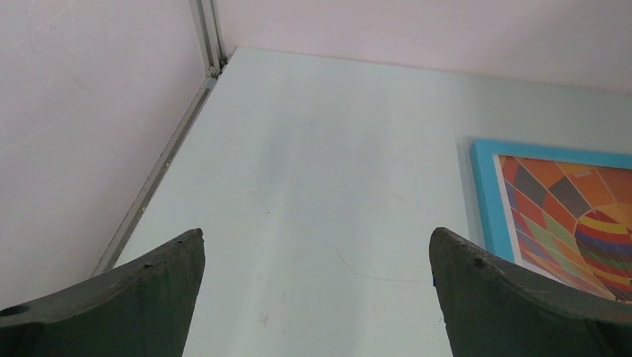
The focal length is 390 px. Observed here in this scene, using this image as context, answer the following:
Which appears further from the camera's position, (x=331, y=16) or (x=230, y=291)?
(x=331, y=16)

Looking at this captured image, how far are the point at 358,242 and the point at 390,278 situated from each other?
0.174ft

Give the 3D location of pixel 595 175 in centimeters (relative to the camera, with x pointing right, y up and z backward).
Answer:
(36.1, 0.4, -49.1)

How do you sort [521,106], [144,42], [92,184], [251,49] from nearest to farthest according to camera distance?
1. [92,184]
2. [144,42]
3. [521,106]
4. [251,49]

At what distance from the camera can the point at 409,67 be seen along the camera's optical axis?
655mm

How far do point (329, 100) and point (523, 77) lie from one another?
1.085ft

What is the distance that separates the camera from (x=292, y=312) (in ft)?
1.23

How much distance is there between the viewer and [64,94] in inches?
14.63

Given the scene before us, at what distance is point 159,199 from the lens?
0.47 m

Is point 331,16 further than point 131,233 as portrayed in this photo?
Yes

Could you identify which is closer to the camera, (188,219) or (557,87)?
(188,219)

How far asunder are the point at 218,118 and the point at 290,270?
26.7cm

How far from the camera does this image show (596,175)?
1.611ft

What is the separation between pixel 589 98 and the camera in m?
0.61

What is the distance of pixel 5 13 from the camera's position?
0.30 metres

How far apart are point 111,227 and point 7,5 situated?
252 millimetres

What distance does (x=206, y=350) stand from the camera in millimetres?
351

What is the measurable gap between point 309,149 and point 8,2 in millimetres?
333

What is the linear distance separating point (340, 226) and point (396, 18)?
35.5cm

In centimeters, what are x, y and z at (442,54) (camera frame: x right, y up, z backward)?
(20.6, 20.2, -63.2)

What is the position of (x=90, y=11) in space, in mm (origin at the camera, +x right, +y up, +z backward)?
(-226, 168, -391)

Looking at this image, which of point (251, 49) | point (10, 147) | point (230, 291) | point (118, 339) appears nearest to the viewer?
point (118, 339)

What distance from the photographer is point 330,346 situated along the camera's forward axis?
1.165ft
